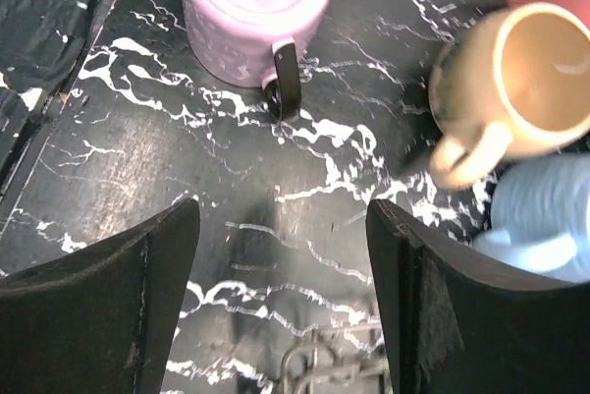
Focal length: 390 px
Query: Along the gripper's pointing direction, would the tan cup lie beyond a 7 cm advance?
Result: yes
